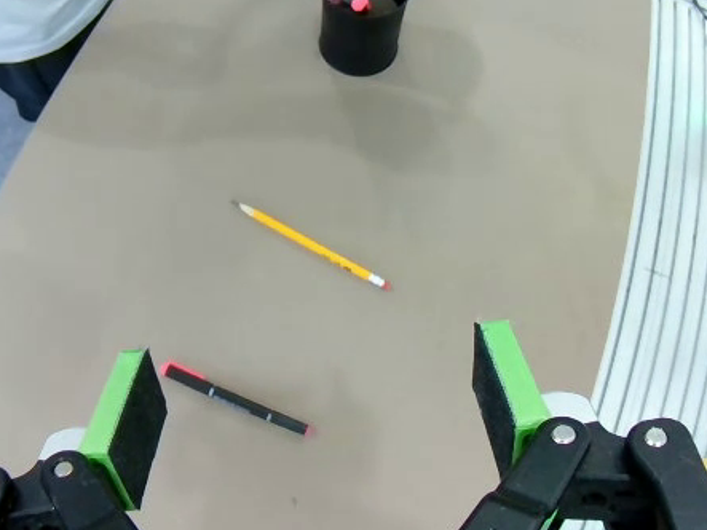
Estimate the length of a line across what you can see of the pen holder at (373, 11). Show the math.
Real span ≈ 7.2 cm
Endpoints: (323, 10), (403, 13)
Span in pixels = √((403 − 323)² + (13 − 10)²) = 80 px
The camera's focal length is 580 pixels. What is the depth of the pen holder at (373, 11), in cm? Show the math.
Distance = focal length × real span / span in pixels = 580 × 7.2 / 80 = 52.2 cm
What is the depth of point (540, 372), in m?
0.471
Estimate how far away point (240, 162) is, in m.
0.543
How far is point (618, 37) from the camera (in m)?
0.598
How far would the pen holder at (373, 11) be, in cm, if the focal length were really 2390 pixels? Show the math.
Distance = focal length × real span / span in pixels = 2390 × 7.2 / 80 = 215.1 cm
